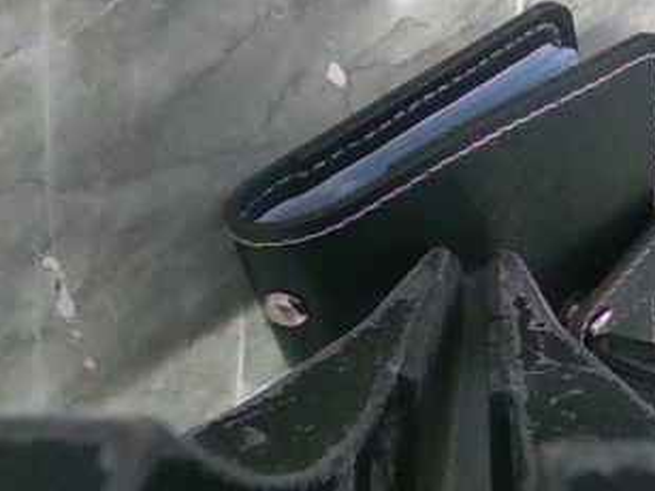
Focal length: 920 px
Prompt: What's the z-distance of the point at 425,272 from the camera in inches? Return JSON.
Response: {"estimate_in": 5.2}

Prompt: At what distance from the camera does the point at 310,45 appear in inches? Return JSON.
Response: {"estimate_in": 5.4}

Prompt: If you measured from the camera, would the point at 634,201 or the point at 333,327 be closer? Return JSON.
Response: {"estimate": "point at 333,327"}

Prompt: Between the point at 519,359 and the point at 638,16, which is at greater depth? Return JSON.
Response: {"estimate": "point at 638,16"}

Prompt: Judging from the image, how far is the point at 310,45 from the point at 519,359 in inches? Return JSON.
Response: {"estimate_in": 2.4}

